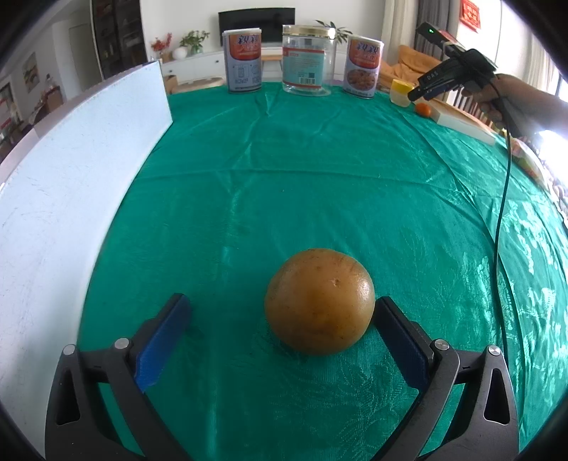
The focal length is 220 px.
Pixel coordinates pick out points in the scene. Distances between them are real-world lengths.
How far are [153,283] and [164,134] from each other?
0.686 ft

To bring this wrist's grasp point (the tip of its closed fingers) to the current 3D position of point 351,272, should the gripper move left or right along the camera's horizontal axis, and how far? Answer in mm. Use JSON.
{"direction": "right", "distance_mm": 28}

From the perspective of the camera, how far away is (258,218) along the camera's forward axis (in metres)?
0.15

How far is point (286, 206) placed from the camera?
15.5cm

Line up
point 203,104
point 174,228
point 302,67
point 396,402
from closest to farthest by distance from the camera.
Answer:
point 396,402
point 174,228
point 302,67
point 203,104

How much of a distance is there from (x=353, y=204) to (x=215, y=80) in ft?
8.54

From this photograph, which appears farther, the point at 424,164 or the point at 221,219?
the point at 424,164

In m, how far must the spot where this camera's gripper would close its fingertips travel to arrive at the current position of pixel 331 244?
0.04

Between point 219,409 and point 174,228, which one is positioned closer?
point 219,409

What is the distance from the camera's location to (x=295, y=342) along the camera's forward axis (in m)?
0.08

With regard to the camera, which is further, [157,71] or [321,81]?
[321,81]

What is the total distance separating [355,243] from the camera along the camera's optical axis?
5.40 inches

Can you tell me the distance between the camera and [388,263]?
12.8cm

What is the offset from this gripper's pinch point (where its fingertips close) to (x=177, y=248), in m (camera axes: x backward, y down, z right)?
(-0.003, -0.026, -0.068)

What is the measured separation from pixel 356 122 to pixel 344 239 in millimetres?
193

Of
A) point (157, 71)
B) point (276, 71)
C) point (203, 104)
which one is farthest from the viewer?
point (276, 71)

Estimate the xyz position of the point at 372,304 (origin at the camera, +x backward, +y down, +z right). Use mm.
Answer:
(-85, 30, 39)

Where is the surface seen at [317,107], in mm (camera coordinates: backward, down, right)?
(-275, -184, 52)

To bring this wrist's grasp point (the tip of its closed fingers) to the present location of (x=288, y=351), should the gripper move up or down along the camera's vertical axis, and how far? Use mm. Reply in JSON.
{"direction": "down", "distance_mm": 24}

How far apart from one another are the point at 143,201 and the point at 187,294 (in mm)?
100

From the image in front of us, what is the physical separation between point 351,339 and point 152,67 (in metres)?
0.31

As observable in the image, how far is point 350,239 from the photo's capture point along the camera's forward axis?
0.14 metres

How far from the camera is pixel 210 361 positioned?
0.09 metres

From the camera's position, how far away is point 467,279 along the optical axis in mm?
118

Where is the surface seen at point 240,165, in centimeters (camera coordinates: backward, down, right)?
(-18.4, -6.1, -3.6)

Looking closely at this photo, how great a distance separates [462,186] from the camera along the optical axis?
0.18m
